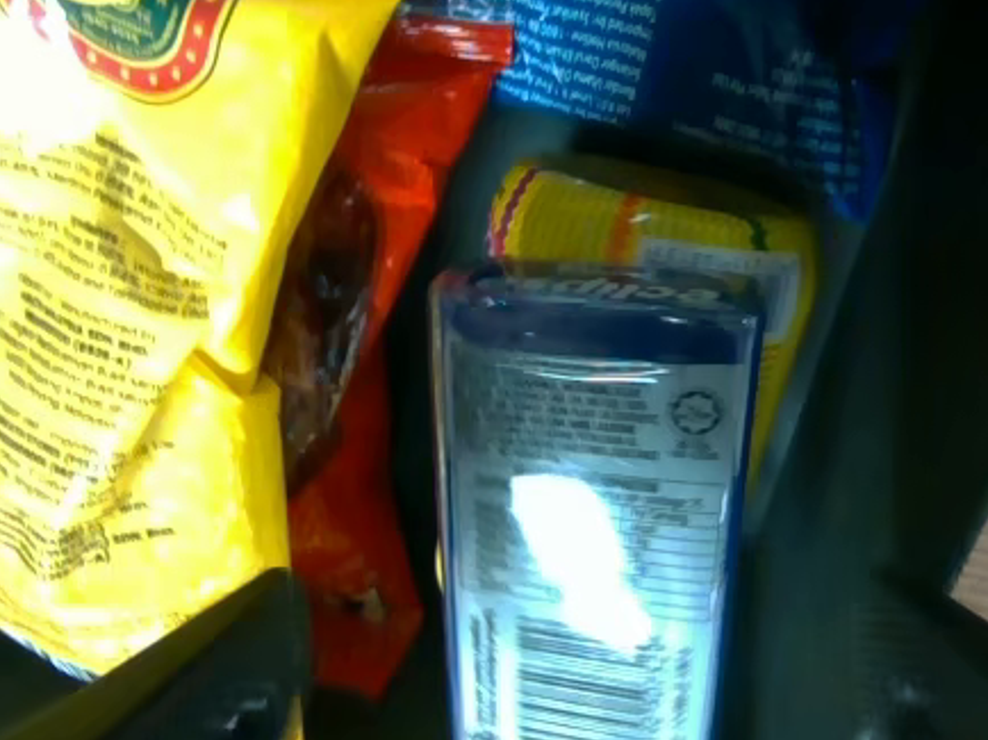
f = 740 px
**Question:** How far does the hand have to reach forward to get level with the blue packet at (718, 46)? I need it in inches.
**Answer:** 1.9 in ahead.

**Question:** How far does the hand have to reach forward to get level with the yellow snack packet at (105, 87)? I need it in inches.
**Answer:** 0.8 in ahead.

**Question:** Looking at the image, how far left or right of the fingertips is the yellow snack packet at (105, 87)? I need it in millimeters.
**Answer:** From here, 55 mm to the left.

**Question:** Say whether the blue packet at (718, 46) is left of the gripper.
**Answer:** nope

